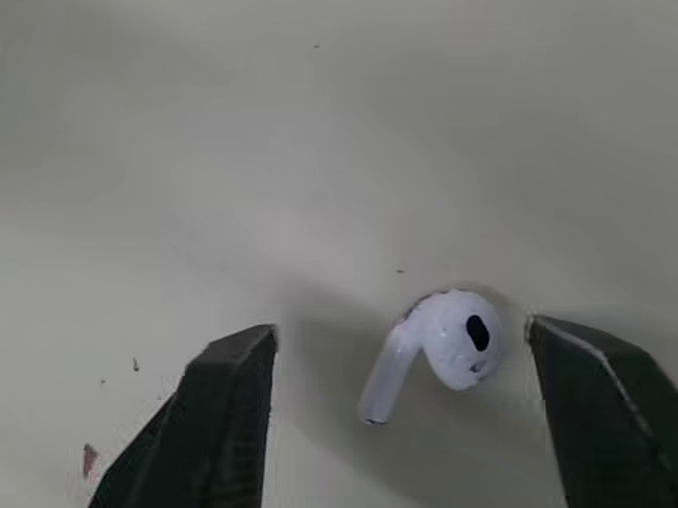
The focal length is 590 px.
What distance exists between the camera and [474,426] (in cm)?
10.6

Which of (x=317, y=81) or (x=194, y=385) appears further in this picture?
(x=317, y=81)

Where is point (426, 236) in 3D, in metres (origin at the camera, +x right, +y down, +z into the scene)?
(0.016, -0.003, 0.105)

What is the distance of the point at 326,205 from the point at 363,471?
5.0cm

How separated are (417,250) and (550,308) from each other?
0.084 feet

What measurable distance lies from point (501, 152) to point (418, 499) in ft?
0.213

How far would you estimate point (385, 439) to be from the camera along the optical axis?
0.356 ft

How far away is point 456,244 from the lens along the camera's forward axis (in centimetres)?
10.4

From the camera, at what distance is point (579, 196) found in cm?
10.0

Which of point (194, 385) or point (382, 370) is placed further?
point (382, 370)

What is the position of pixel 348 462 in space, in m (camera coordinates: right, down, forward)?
(0.002, 0.039, 0.109)

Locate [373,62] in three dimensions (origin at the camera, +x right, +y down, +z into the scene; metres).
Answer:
(0.006, -0.034, 0.105)

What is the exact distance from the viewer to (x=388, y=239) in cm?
10.6

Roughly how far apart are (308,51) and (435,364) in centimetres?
6.0

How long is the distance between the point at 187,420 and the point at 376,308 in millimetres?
43

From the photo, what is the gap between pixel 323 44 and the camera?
106 mm

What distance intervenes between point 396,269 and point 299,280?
18 mm

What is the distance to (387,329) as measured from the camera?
107mm

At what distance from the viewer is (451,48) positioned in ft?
0.336

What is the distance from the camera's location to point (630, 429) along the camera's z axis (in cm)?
6.6
